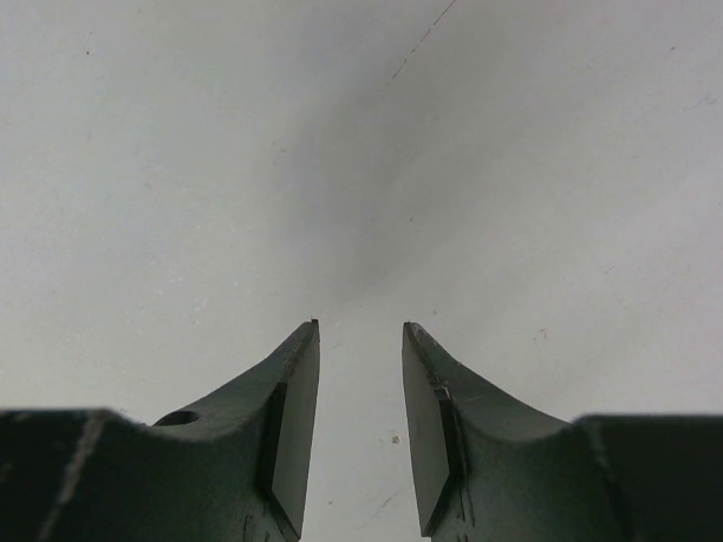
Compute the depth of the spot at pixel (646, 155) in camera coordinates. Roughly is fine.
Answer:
196 mm
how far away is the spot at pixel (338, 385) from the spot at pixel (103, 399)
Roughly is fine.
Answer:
103 mm
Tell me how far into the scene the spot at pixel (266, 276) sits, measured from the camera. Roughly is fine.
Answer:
192 mm
